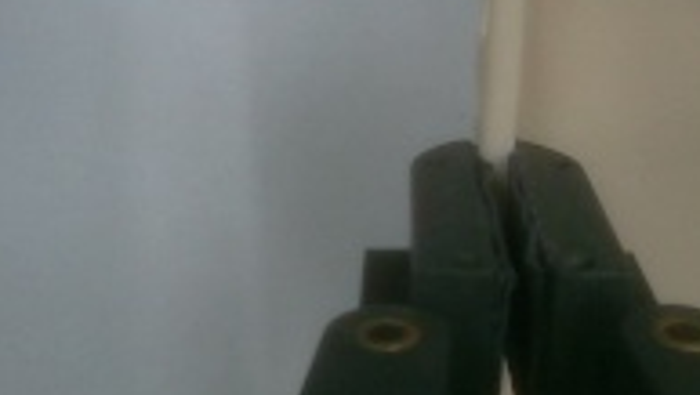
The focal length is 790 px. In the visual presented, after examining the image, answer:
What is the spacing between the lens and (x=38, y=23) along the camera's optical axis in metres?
0.198

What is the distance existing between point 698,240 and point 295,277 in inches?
3.78

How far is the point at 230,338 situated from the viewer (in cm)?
18.0

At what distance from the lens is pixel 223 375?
177mm

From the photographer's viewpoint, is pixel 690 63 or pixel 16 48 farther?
pixel 16 48

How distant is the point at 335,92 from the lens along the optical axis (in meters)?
0.197

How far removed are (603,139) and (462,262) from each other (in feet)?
0.136

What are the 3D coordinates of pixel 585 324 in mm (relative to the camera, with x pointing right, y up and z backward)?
(22, -12, -74)

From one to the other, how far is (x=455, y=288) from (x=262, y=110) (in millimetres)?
126

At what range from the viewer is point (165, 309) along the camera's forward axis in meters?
0.181

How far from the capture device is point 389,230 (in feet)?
0.616

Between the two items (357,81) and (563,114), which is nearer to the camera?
(563,114)

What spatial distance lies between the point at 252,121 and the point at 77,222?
1.80 inches

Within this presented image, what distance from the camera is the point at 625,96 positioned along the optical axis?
4.11 inches

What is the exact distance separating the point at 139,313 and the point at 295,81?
0.066 meters

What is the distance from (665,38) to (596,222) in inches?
1.38

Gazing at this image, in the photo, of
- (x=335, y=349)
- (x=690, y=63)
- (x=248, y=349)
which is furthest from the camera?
(x=248, y=349)

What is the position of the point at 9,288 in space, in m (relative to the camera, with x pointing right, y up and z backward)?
(-0.074, -0.020, -0.180)

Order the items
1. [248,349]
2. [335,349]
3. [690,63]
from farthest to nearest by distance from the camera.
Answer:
[248,349]
[690,63]
[335,349]

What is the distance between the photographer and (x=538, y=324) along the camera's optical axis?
7.6 cm

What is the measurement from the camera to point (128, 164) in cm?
18.9

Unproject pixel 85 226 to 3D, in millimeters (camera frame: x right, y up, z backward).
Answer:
(-59, -6, -185)

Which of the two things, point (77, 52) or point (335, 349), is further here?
point (77, 52)
